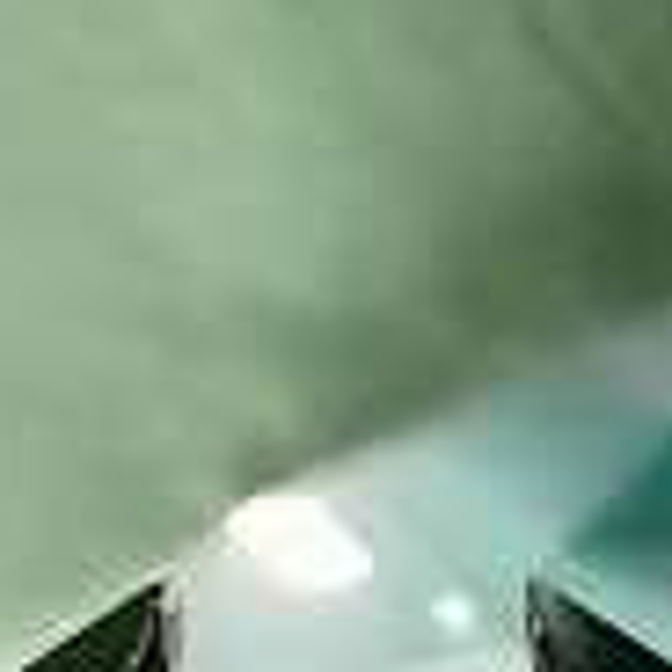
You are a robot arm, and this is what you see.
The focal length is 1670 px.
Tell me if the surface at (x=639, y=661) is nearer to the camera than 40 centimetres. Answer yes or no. Yes.
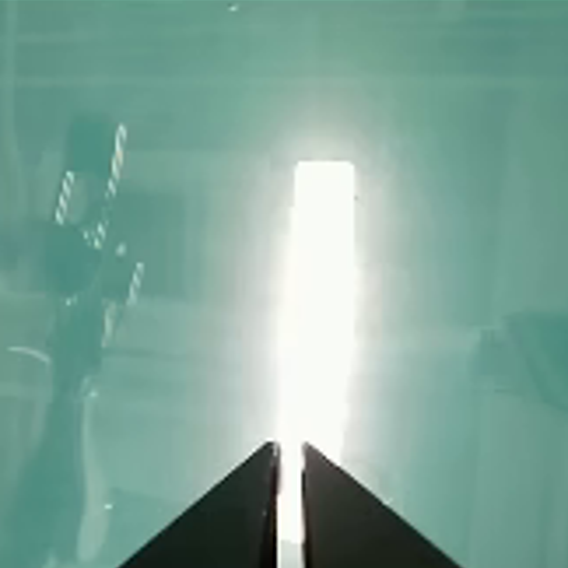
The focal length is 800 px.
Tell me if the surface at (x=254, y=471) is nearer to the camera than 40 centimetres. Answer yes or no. Yes.
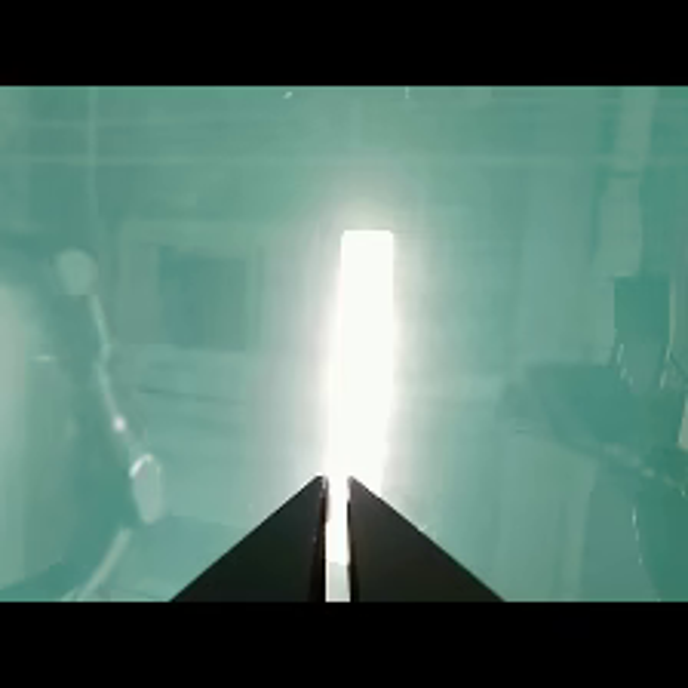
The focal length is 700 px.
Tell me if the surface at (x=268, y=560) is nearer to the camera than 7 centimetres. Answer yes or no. No.
